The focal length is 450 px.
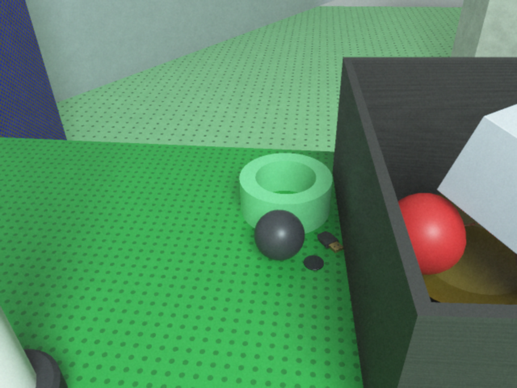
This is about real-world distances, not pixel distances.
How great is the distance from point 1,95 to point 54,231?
1359 millimetres

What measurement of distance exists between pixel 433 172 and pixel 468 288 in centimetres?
21.8

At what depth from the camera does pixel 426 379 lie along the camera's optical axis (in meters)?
0.265

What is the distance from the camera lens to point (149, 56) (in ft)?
10.473

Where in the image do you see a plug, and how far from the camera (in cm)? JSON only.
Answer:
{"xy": [329, 242], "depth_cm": 52.3}

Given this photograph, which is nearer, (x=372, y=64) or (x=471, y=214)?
(x=471, y=214)

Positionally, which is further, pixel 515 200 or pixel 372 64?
pixel 372 64

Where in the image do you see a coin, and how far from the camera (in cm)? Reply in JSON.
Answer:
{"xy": [313, 263], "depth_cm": 50.3}

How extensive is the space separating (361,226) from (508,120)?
15.1cm

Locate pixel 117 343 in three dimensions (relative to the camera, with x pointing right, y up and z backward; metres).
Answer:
(-0.133, -0.140, -0.425)

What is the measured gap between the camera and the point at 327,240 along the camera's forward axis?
52.6 cm

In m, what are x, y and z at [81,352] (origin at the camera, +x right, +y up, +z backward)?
(-0.164, -0.146, -0.417)

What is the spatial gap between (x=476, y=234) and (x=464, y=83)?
186 mm

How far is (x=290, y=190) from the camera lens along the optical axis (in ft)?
2.036

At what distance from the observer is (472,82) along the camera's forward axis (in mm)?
559

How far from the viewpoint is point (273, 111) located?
2602 millimetres

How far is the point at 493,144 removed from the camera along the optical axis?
1.236 feet

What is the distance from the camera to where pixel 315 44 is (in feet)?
11.779
